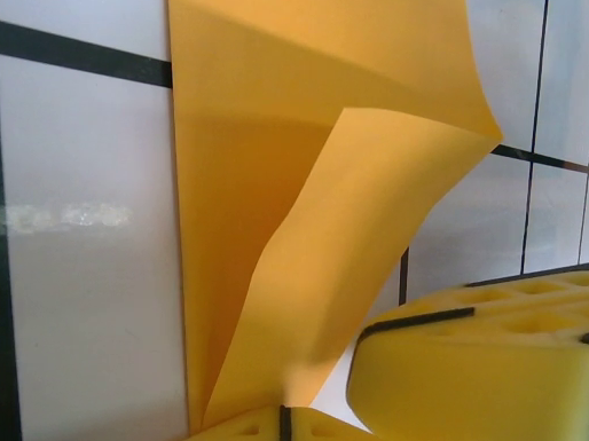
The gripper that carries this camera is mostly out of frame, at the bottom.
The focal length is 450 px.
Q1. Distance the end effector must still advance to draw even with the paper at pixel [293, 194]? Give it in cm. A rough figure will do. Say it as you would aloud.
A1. Two centimetres.

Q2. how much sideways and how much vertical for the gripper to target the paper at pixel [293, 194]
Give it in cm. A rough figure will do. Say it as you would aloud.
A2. Zero centimetres right / four centimetres up.

